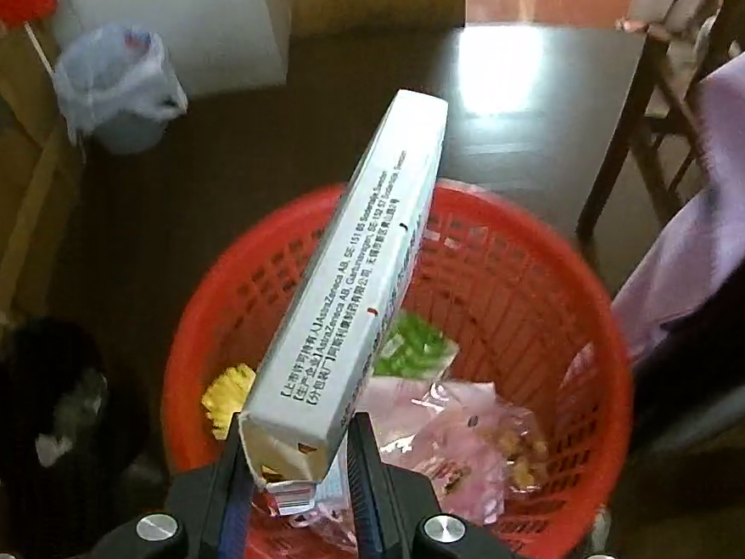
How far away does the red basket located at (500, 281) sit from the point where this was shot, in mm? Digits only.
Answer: 277
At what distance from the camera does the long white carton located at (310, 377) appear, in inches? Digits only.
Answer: 4.0
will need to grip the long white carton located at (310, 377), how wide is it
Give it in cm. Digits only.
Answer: 2.1
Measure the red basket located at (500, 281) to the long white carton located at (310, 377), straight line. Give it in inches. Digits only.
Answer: 8.1
